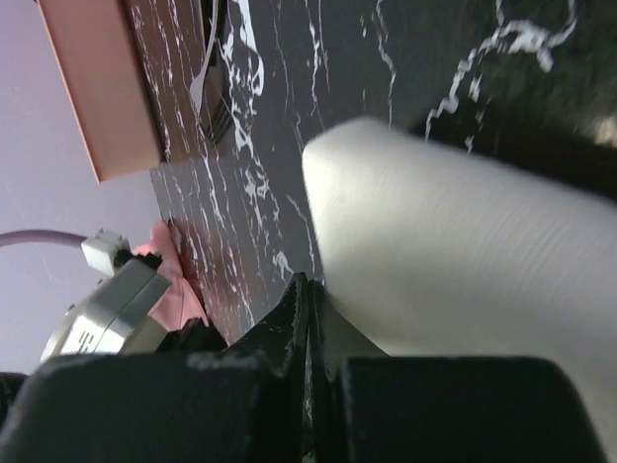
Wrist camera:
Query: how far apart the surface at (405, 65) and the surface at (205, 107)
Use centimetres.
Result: 18.3 cm
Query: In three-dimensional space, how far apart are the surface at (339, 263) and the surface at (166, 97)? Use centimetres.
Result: 34.4 cm
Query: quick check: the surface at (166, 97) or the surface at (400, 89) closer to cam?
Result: the surface at (400, 89)
